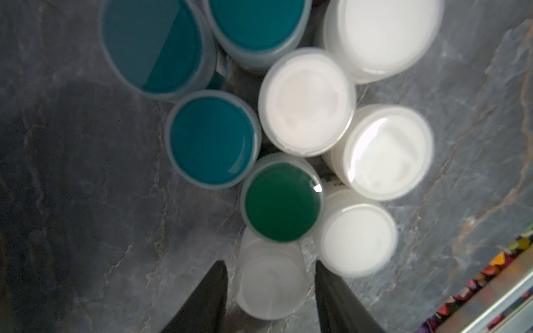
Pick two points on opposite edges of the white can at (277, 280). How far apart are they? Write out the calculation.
Actual size ≈ 3.4 cm
Opposite edges: (235, 268), (309, 289)
Size in pixels = sqrt((309 - 235)^2 + (289 - 268)^2) = 77 px
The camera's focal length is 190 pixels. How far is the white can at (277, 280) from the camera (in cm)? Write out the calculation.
Depth = focal length * actual size / size in pixels = 190 * 3.4 / 77 = 8.4 cm
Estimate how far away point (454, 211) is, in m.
0.109
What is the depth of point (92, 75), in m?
0.090
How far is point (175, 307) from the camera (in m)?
0.125
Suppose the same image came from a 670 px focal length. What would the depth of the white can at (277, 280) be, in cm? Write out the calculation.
Depth = focal length * actual size / size in pixels = 670 * 3.4 / 77 = 29.6 cm
